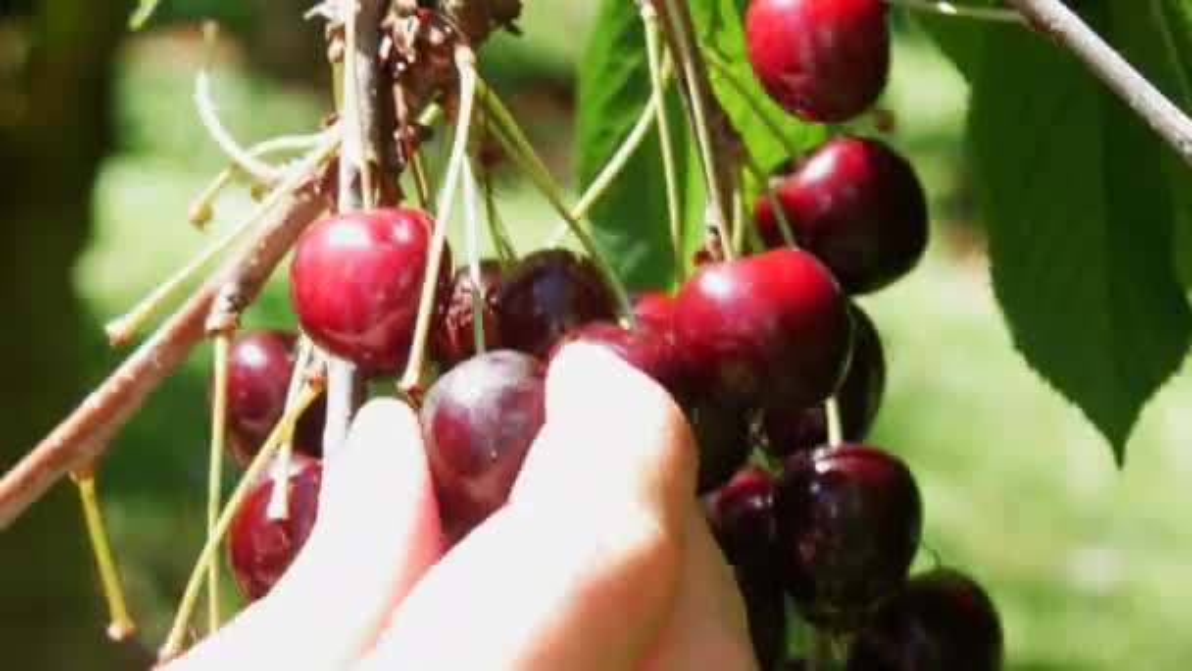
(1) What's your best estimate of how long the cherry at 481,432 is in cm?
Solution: 2.3
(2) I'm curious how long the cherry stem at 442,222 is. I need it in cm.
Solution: 4.2
